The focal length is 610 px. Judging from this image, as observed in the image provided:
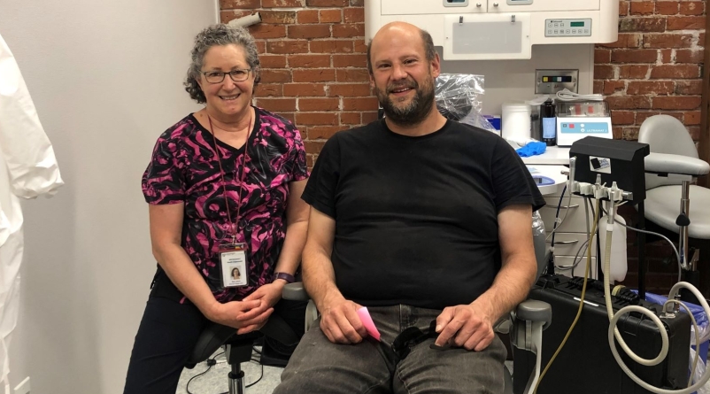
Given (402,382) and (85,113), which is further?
(85,113)

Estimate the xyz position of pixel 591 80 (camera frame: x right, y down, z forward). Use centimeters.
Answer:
(113, -56, 290)

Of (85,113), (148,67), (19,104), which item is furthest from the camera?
(148,67)

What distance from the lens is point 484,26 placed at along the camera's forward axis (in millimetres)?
2652

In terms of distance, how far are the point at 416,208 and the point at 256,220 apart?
47cm

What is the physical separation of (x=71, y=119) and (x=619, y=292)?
1.76 m

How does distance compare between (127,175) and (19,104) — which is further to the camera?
(127,175)

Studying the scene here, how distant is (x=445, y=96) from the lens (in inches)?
98.3

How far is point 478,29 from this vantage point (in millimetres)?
2660

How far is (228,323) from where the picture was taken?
5.24 feet

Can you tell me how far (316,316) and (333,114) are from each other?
5.74ft

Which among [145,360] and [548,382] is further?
[548,382]

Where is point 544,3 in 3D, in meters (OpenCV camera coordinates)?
(0.81, -0.83, 2.60)

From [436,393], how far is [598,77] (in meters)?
2.22

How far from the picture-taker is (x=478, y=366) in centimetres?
134

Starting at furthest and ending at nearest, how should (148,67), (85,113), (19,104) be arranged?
(148,67), (85,113), (19,104)

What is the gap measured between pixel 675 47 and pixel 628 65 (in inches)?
8.5

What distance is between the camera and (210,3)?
3038 millimetres

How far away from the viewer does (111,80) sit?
2081 millimetres

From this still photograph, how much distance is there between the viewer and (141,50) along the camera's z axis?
7.53 ft

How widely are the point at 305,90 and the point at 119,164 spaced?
4.05 feet

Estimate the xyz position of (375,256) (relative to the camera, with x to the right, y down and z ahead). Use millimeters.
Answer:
(54, 153, 1570)

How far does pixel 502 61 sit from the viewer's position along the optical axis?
9.59ft
